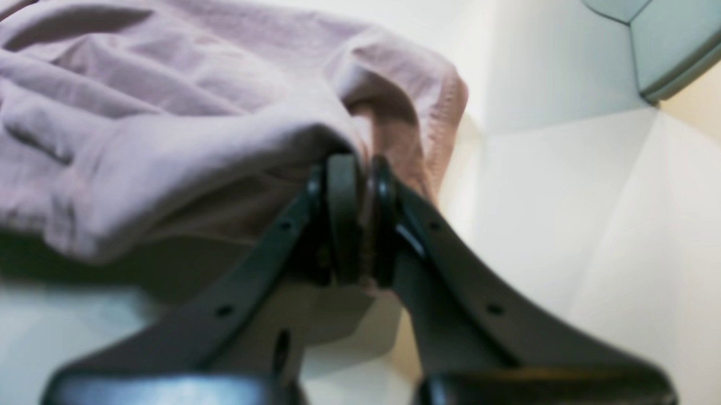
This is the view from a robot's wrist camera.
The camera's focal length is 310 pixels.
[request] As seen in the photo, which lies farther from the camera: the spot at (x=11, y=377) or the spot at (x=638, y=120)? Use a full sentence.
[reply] Depth comparison of the spot at (x=11, y=377) and the spot at (x=638, y=120): the farther is the spot at (x=638, y=120).
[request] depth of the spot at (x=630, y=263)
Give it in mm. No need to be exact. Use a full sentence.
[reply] The distance from the camera to the spot at (x=630, y=263) is 235 millimeters.
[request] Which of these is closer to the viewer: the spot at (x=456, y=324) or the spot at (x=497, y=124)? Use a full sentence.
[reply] Looking at the spot at (x=456, y=324) and the spot at (x=497, y=124), what sits nearer the lens is the spot at (x=456, y=324).
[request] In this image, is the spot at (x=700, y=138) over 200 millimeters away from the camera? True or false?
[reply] True
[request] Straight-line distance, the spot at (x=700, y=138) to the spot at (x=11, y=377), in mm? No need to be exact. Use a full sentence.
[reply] From the spot at (x=700, y=138) to the spot at (x=11, y=377) it is 546 millimeters.
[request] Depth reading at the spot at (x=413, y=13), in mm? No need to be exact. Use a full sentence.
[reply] As far as I can tell, the spot at (x=413, y=13) is 301 millimeters from the camera.
